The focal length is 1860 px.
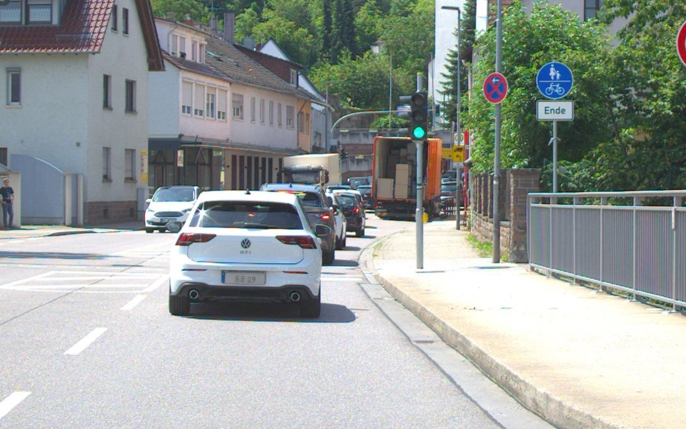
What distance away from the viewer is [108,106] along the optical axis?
7340 cm

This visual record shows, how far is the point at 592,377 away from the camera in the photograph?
13281 millimetres

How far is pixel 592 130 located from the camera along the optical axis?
120 ft

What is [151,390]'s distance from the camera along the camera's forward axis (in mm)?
13464

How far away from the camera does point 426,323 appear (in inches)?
823

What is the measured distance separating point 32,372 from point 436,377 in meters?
3.17

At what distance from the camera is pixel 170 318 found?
67.9 feet

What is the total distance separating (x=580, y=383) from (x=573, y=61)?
697 inches

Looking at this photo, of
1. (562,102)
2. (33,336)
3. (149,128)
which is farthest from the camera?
(149,128)

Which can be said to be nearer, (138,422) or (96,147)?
(138,422)

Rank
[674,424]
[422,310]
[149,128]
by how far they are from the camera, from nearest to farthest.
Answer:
[674,424] < [422,310] < [149,128]

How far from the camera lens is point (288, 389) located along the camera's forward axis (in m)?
13.7

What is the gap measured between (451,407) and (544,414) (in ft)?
2.08

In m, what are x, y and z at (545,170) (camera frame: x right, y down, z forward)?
(3.81, -0.82, 35.10)

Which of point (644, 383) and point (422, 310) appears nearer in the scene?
point (644, 383)

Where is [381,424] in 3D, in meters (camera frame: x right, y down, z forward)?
(0.24, 1.31, 11.67)

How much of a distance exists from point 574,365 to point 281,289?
6.78 metres

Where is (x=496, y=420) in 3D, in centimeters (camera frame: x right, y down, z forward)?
(98, 131, 1195)

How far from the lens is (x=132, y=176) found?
3023 inches

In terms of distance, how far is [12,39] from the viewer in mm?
73370

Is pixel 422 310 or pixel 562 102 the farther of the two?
pixel 562 102

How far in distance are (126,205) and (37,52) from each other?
727cm

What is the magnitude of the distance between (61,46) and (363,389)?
60.5 m
